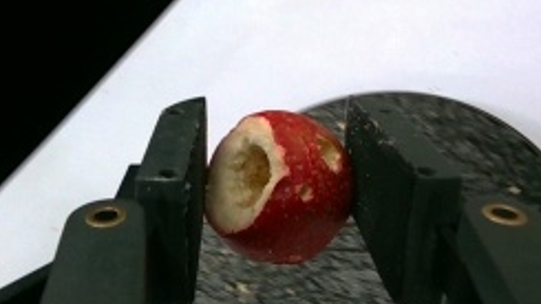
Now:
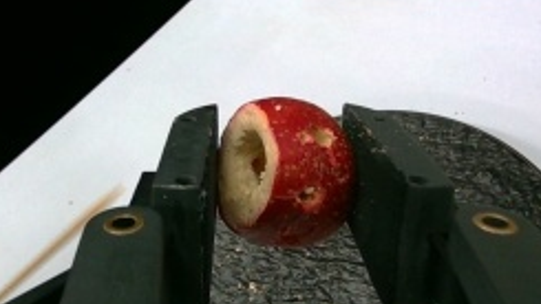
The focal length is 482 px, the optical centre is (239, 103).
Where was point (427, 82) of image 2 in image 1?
[400, 64]
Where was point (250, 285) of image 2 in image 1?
[238, 285]
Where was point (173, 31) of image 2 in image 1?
[147, 49]
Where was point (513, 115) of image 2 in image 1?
[487, 84]
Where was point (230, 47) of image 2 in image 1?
[204, 56]
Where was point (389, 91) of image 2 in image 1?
[364, 77]
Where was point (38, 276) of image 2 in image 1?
out of view
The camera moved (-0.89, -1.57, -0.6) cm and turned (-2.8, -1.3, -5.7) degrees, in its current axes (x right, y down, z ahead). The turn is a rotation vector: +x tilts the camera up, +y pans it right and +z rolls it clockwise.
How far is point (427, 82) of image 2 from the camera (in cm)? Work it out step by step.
Match in image 1: (400, 64)
Lens distortion: small
Without the rotation = (400, 64) rotated by (2.8, 1.3, 5.7) degrees = (417, 57)
Parallax in y = 57 − 82 = -25 px
Pixels from centre = 57 − 103 = -46 px
Depth = (focal length × move down − pixels from centre × move ahead) / parallax = (482 × (-1.57) − (-46) × (-0.6)) / (-25) = (-756.74 − 27.6) / (-25) = -784.34 / (-25) = 31.4 cm
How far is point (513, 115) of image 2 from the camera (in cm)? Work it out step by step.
Match in image 1: (487, 84)
Lens distortion: small
Without the rotation = (487, 84) rotated by (2.8, 1.3, 5.7) degrees = (503, 86)
Parallax in y = 86 − 115 = -29 px
Pixels from centre = 86 − 103 = -17 px
Depth = (focal length × move down − pixels from centre × move ahead) / parallax = (482 × (-1.57) − (-17) × (-0.6)) / (-29) = (-756.74 − 10.2) / (-29) = -766.94 / (-29) = 26.4 cm
